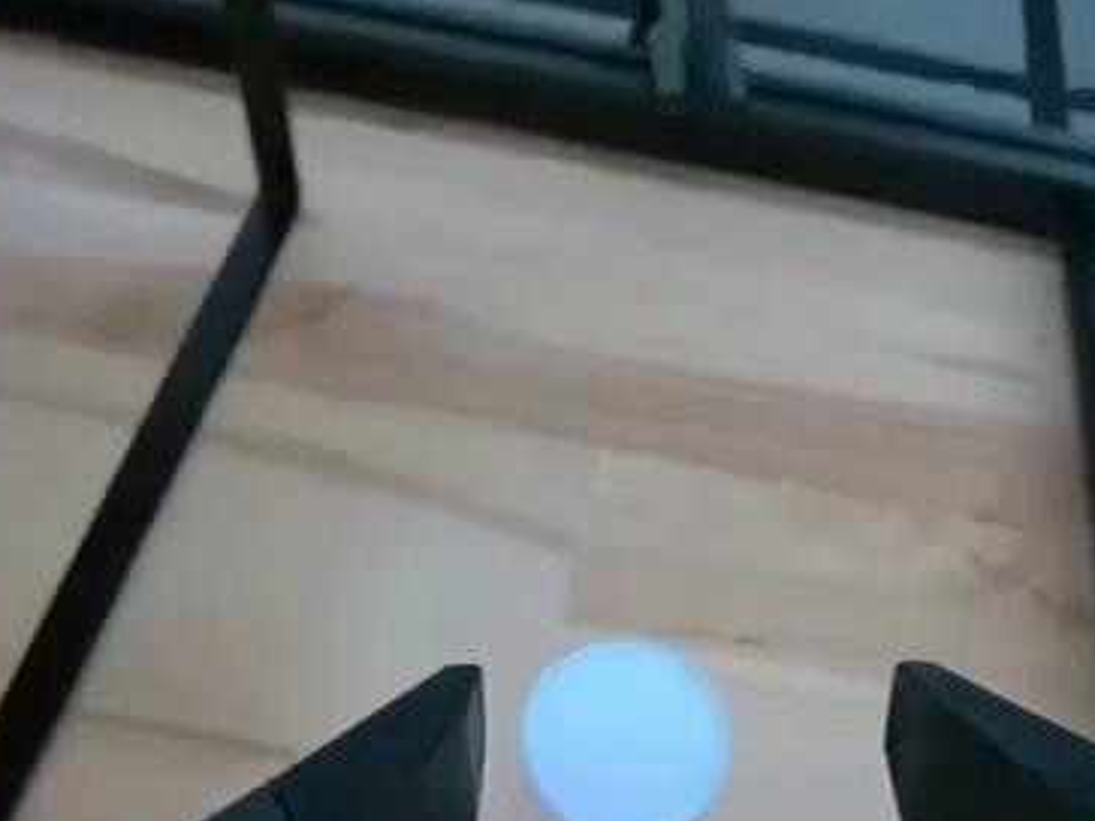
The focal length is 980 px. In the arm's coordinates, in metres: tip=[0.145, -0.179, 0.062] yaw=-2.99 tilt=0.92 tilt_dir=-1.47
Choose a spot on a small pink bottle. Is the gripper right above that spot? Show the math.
Small pink bottle: pixel (619, 741)
Where the gripper would land: (673, 762)
Error right in the image ≈ -0.007 m
Error up in the image ≈ 0.003 m
Image right, in the arm's axes = (cos(yaw), sin(yaw)) = (cos(-2.99), sin(-2.99)) = (-0.989, -0.151)
Image up, in the arm's axes = (-sin(yaw), cos(yaw)) = (0.151, -0.989)
Move = error right * image right + error up * image up = -0.007 * (-0.989, -0.151) + 0.003 * (0.151, -0.989) = (0.007, -0.002) m
Target = tip + move = (0.145, -0.179) + (0.007, -0.002) = (0.152, -0.181) m
Length of the move = sqrt(0.007^2 + (-0.002)^2) = 0.007 m
Lined up (within 0.02 m)? 0.007 < 0.02, so yes
